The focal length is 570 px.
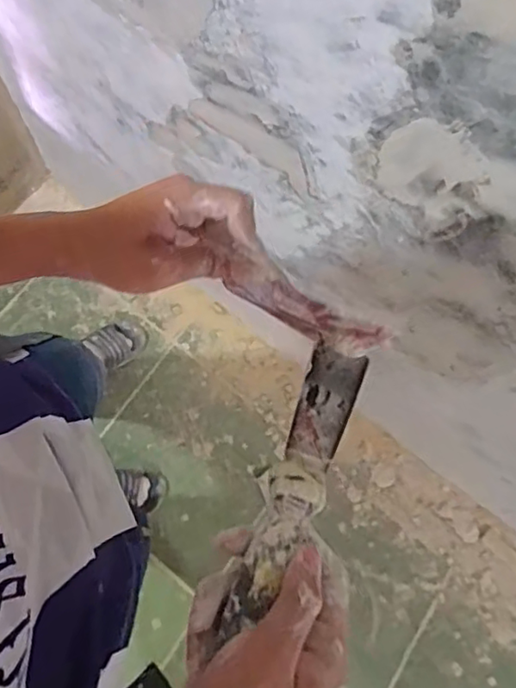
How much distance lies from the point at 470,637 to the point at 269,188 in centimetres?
119.4

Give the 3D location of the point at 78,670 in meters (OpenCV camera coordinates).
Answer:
(-0.119, 0.200, 0.415)

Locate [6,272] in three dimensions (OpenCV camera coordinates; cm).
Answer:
(-16.7, -4.8, 36.3)

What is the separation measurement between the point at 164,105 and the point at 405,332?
0.500 metres

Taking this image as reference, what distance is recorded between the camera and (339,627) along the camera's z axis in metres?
0.369

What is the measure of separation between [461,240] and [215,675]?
1.562 feet

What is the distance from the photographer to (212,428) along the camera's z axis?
148.4cm

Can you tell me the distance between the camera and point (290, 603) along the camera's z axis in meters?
0.344

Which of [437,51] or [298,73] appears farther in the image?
[298,73]

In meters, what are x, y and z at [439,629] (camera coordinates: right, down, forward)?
(0.387, 0.598, 1.533)

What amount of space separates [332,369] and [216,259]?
0.110 metres

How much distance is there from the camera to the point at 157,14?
582 mm

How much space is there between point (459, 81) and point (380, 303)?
47.9cm

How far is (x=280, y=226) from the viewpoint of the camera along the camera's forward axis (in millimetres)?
872

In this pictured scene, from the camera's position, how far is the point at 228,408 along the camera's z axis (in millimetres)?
1493

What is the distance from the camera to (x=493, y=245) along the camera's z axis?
615mm

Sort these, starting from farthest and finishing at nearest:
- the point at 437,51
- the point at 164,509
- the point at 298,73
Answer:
1. the point at 164,509
2. the point at 298,73
3. the point at 437,51

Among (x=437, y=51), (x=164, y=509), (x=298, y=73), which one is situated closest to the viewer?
(x=437, y=51)

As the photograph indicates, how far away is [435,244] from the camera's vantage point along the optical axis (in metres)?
0.680

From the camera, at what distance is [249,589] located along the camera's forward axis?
1.184 feet

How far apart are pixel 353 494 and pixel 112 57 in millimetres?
1148

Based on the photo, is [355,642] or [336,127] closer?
[336,127]
